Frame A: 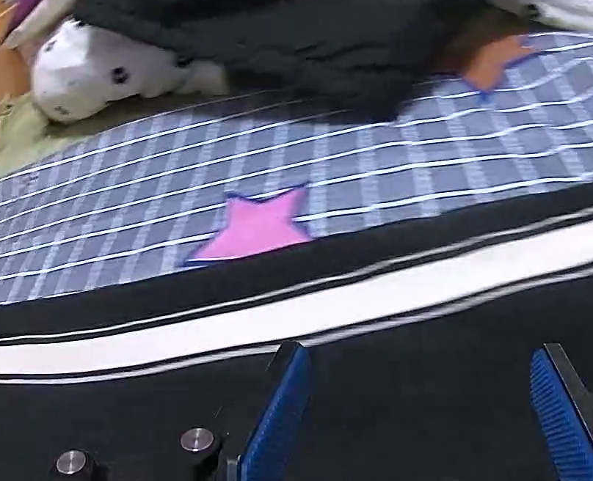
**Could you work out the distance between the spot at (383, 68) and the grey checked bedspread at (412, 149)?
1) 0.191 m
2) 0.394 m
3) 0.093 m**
3) 0.093 m

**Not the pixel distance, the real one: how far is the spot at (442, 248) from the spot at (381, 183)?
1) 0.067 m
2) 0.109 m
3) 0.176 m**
2) 0.109 m

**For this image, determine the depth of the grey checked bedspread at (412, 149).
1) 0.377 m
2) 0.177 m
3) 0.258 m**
1) 0.377 m

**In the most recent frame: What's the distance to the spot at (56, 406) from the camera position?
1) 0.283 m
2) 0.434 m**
1) 0.283 m

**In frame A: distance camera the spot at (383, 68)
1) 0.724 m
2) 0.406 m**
2) 0.406 m

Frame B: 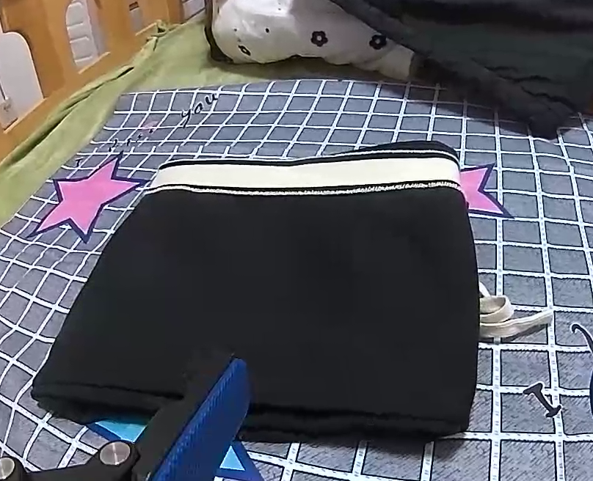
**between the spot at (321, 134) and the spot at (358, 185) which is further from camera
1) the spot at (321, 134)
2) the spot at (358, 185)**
1) the spot at (321, 134)

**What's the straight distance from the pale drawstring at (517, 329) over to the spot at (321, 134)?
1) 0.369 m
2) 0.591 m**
1) 0.369 m

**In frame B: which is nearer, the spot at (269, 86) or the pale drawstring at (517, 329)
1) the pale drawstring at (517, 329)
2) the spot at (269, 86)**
1) the pale drawstring at (517, 329)

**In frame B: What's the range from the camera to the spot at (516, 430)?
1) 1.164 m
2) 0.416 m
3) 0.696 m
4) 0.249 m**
4) 0.249 m

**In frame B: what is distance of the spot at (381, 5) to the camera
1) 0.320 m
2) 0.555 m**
2) 0.555 m

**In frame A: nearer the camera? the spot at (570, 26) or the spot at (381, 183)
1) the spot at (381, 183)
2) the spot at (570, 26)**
1) the spot at (381, 183)

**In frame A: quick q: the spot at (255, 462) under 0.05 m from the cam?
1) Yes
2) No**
2) No

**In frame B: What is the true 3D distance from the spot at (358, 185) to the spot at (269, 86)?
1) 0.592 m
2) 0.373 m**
2) 0.373 m

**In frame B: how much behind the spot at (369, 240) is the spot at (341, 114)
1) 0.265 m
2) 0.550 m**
1) 0.265 m

